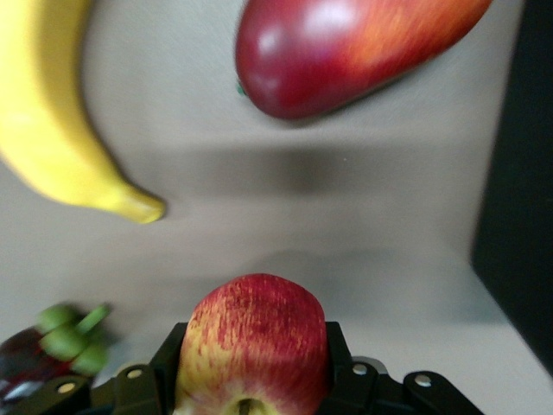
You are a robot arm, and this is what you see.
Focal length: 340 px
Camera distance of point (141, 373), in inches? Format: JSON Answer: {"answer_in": 4.4}
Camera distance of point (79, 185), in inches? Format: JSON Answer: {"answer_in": 6.8}
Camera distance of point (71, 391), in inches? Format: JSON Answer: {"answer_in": 4.0}
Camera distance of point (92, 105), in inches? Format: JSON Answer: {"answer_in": 7.2}
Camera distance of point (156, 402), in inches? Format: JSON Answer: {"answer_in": 3.6}
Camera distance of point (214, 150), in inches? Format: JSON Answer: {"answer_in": 7.4}
